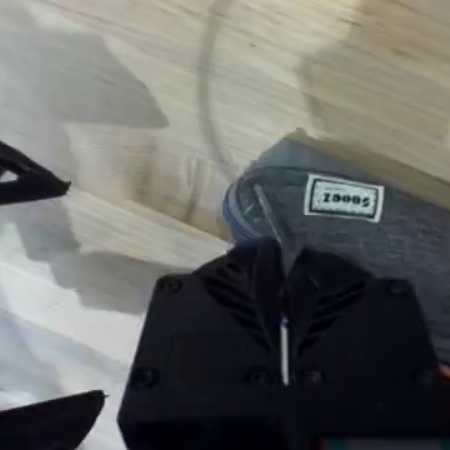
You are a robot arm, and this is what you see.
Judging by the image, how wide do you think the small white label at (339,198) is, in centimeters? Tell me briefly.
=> The physical width of the small white label at (339,198) comes out to 1.9 centimeters.
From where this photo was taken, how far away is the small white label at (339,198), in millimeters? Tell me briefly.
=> The distance from the camera to the small white label at (339,198) is 230 millimeters.
